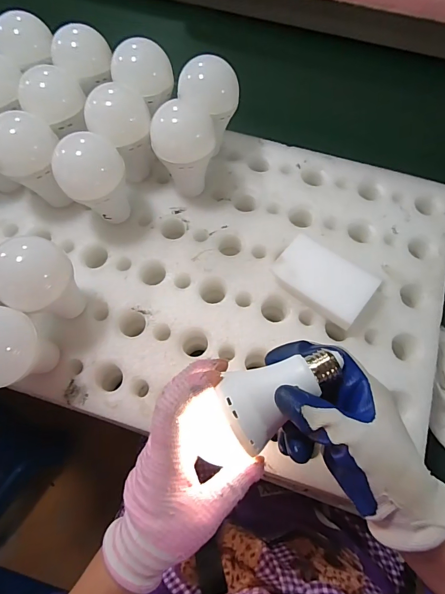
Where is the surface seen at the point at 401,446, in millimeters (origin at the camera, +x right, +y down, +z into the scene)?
(118, 99, 224)

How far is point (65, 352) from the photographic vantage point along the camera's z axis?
36.1 centimetres

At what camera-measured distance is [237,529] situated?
1.296ft

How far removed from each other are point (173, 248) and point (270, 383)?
0.218m

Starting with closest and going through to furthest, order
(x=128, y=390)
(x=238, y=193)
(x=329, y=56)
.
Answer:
1. (x=128, y=390)
2. (x=238, y=193)
3. (x=329, y=56)

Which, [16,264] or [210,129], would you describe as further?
[210,129]

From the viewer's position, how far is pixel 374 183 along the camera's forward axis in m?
0.437

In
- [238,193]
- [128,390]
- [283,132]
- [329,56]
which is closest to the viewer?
[128,390]

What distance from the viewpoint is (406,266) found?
389mm

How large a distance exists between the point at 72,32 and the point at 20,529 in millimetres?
1227

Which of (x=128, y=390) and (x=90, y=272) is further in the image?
(x=90, y=272)

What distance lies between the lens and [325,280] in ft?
1.150

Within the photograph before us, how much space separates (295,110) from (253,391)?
75.4cm

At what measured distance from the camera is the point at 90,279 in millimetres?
388

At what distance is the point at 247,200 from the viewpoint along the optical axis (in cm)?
43.0

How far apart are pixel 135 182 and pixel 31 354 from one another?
238 millimetres

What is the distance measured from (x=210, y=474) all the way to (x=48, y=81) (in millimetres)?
417

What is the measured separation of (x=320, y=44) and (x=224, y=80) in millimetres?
462

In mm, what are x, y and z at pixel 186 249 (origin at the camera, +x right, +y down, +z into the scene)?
(-40, -52, 404)

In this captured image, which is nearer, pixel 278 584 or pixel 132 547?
pixel 132 547

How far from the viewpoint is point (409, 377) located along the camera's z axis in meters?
0.343

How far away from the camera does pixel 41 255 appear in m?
0.316

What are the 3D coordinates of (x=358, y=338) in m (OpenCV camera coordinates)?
(0.141, 0.044, 0.359)
